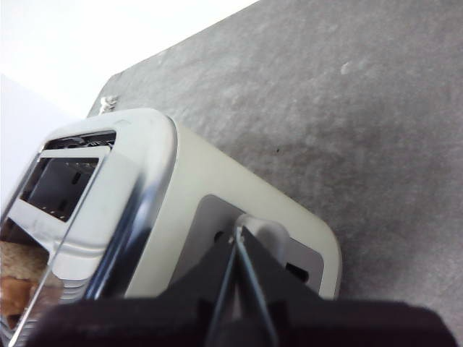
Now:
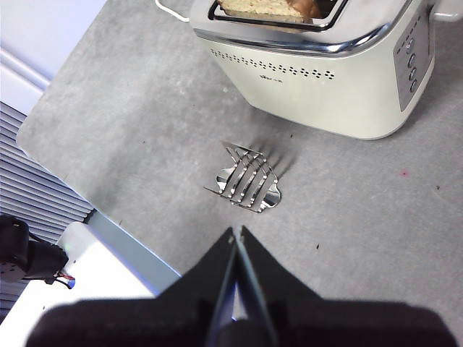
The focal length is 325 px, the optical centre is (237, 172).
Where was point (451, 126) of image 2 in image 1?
out of view
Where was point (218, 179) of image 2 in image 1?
out of view
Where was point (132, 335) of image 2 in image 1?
on the gripper
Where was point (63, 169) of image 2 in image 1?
out of view
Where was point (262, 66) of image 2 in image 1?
hidden
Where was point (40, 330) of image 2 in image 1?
on the gripper
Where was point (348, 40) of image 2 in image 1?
out of view
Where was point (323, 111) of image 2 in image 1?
out of view
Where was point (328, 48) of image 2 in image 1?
out of view
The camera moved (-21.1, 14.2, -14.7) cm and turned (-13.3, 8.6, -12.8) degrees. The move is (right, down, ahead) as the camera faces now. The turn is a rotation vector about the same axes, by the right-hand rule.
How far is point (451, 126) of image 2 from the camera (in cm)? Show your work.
In image 1: out of view, so can't triangulate
Depth by eye ~ 38.6 cm
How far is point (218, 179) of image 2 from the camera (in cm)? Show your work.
In image 1: out of view, so can't triangulate
Depth by eye ~ 51.8 cm
